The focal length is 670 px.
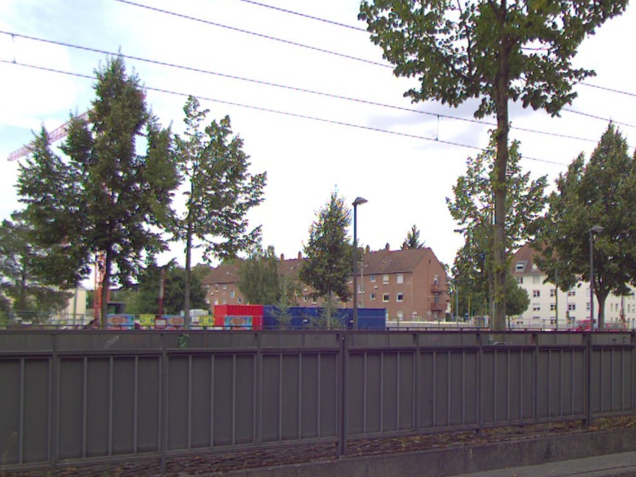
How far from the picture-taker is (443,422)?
571 centimetres

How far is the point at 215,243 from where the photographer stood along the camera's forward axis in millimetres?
17862

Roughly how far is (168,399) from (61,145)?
25495mm

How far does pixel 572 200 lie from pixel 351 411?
1449 inches

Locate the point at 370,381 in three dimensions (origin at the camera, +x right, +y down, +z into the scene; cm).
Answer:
(44, 113, 546)

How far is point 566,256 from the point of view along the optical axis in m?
40.0

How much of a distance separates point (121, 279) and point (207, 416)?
81.5 ft

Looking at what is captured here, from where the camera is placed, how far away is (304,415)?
5125mm

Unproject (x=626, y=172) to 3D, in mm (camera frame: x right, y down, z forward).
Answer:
(18086, -3743, 39061)

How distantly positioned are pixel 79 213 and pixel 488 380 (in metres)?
23.6

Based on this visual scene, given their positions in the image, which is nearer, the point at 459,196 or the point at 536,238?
the point at 459,196

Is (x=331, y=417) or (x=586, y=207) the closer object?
(x=331, y=417)

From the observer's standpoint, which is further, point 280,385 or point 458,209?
point 458,209

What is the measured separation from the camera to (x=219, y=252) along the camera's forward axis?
1724 cm

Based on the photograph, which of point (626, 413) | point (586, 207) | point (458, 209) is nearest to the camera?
point (626, 413)

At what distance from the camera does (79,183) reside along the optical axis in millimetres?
25703

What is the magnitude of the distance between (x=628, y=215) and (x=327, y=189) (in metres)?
18.8

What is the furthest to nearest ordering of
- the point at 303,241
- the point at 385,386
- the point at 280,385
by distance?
the point at 303,241, the point at 385,386, the point at 280,385

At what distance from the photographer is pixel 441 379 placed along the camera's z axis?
5.78 meters

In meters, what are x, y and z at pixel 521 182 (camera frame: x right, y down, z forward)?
(6.30, -1.65, 20.77)

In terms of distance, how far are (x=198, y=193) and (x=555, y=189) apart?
3085cm

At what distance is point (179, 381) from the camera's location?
4.69 metres

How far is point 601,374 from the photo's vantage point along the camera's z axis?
6704 mm
